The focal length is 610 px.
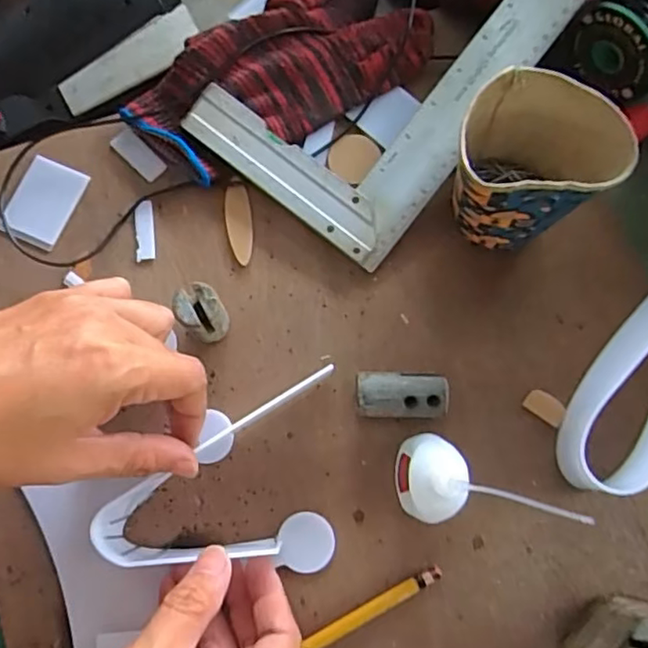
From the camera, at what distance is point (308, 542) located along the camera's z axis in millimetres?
344

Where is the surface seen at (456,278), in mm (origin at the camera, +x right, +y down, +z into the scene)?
(81, -28, 377)

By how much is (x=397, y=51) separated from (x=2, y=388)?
30.4cm

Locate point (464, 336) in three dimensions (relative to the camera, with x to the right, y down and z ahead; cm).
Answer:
(8.4, 0.8, 36.9)

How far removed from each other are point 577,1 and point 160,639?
420 mm

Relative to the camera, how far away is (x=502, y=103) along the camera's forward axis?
325mm

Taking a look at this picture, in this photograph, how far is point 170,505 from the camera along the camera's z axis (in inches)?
13.89

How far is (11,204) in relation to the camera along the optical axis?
384mm

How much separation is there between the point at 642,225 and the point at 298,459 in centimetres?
26.9

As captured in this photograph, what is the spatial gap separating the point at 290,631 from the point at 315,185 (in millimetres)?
245

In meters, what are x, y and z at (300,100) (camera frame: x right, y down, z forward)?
(-0.015, -0.145, 0.396)

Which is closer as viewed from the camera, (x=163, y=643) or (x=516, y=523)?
(x=163, y=643)

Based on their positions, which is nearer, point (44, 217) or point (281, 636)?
point (281, 636)

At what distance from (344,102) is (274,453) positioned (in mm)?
227

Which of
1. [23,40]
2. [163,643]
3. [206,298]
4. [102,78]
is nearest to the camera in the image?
[163,643]

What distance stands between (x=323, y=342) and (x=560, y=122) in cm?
18.0

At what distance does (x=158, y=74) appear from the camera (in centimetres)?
40.6

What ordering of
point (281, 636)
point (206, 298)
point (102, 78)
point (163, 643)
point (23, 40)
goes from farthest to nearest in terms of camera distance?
point (102, 78)
point (23, 40)
point (206, 298)
point (281, 636)
point (163, 643)

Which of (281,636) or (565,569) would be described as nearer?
(281,636)

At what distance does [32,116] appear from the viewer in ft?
1.35

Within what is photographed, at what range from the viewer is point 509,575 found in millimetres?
342

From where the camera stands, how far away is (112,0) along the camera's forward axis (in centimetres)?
34.9

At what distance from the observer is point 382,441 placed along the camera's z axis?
0.36 m
